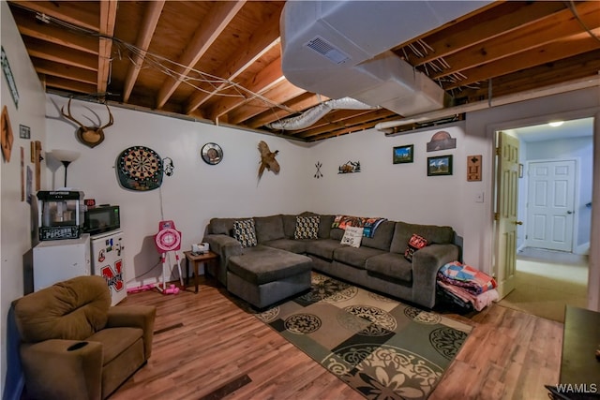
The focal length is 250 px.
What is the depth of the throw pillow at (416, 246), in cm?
322.9
